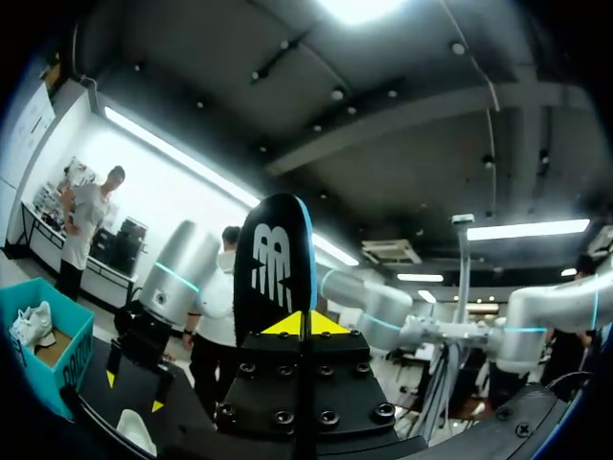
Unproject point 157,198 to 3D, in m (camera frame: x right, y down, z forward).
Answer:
(-2.166, -0.521, 2.311)

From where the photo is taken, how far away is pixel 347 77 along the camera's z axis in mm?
1600

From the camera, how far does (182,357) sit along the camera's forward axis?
1.864 meters

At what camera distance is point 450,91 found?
3.306 ft

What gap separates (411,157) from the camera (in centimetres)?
231.9

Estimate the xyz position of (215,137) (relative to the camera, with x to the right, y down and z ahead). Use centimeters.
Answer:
(-145.6, -155.3, 272.7)

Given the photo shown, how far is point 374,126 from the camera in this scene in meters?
1.764

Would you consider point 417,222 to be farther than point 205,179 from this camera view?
Yes

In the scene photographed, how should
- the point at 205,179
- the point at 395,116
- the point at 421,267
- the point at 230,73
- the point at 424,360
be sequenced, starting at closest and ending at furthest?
1. the point at 395,116
2. the point at 230,73
3. the point at 424,360
4. the point at 205,179
5. the point at 421,267

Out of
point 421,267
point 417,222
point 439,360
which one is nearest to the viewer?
point 439,360

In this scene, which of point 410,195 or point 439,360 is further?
point 410,195

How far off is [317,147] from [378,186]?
133.9cm

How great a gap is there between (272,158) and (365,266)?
3607 millimetres

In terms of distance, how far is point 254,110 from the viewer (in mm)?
2359

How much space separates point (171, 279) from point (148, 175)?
3.036 m

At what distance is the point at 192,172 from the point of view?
2781 millimetres

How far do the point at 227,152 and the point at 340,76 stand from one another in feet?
6.881

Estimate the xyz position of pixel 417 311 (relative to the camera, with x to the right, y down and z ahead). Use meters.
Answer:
(3.446, 2.416, 5.360)

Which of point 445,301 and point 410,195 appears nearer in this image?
point 410,195

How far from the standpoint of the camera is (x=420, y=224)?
3.620 m

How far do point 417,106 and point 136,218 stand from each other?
11.537ft

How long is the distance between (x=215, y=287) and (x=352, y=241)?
14.329ft

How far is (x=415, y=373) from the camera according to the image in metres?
2.999
